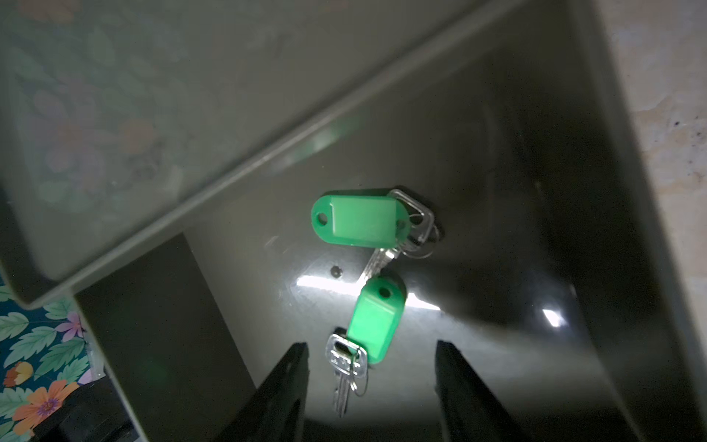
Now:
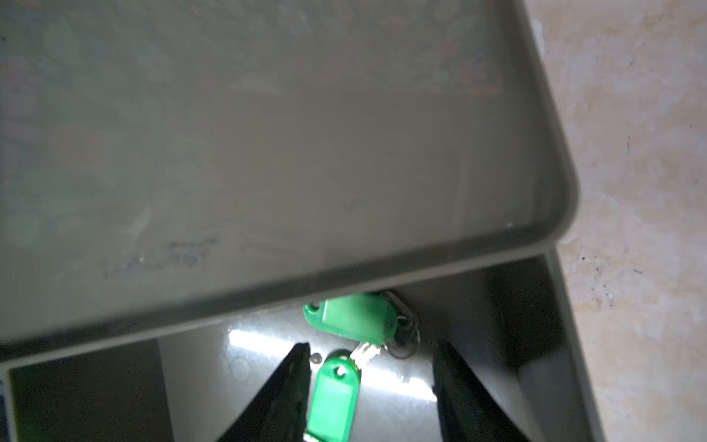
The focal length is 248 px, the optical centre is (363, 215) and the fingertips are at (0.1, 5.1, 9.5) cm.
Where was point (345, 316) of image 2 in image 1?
[354, 224]
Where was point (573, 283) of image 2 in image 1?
[660, 159]
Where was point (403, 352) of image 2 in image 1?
[420, 252]
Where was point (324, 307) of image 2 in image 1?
[333, 219]
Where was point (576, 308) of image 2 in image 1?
[662, 190]
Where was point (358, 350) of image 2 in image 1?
[376, 257]
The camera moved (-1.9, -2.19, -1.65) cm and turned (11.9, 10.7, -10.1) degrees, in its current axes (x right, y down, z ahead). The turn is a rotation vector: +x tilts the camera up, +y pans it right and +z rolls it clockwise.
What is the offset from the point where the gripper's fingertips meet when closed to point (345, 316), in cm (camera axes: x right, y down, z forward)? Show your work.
Same point in image 1: (354, 224)
Lens distortion: small
Corrected for the turn = (354, 224) rotated by (-11.9, -10.7, 10.1) degrees = (300, 271)
Parallax in x = 300 − 345 = -45 px
Pixels from centre = 300 − 363 = -63 px
Depth = (focal length × move right − pixels from centre × move ahead) ÷ parallax = (248 × (-1.9) − (-63) × (-1.65)) ÷ (-45) = (-471.2 − 103.95) ÷ (-45) = -575.15 ÷ (-45) = 12.8 cm
Right of the camera ≈ -1.0 cm
Down from the camera ≈ 4.9 cm
Offset = (right, down, depth) − fingertips = (-1.0, 4.9, 12.8) − (0.1, 5.1, 9.5) = (-1.1, -0.2, 3.3) cm
Between the fingers? no
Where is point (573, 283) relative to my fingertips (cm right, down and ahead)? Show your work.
Same point in image 1: (660, 159)
Lens distortion: small, but non-square pixels can throw off triangulation
Estimated depth ≈ 24.3 cm
Right of the camera ≈ 20.6 cm
Down from the camera ≈ 6.2 cm
Offset = (right, down, depth) − fingertips = (20.6, 6.2, 24.3) − (0.1, 5.1, 9.5) = (20.5, 1.1, 14.8) cm
Between the fingers? no
